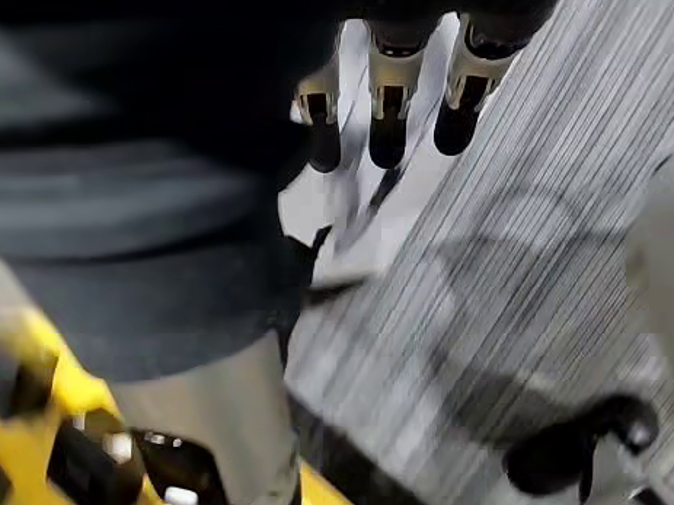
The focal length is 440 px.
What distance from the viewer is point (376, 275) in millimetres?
627

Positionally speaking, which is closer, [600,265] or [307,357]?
[600,265]

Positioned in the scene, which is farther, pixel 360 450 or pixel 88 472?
pixel 360 450

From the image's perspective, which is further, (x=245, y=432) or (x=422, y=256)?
(x=422, y=256)

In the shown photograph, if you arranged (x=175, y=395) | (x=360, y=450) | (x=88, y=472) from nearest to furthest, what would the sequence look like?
(x=175, y=395)
(x=88, y=472)
(x=360, y=450)

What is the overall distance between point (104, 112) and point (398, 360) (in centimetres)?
61.0

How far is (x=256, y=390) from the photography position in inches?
3.06

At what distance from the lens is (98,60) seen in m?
0.044

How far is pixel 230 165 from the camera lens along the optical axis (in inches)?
2.24

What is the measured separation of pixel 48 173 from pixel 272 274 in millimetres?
33

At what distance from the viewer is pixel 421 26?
0.357ft

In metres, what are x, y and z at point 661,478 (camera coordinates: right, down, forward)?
(0.372, 0.259, 0.492)

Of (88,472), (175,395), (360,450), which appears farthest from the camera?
(360,450)

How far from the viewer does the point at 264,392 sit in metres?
0.079

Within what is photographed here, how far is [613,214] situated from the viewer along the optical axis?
48.6 cm

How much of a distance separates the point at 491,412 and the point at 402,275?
0.694 feet

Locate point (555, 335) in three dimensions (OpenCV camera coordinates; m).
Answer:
(0.263, 0.100, 0.521)

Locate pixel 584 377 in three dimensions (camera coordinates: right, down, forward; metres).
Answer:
(0.294, 0.149, 0.513)

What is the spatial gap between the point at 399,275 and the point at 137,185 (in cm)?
56.8

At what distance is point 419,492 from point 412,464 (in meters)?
0.038

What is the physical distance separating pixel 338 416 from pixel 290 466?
626 millimetres

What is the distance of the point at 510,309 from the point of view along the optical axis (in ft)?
1.779

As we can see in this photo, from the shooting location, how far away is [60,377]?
549 mm
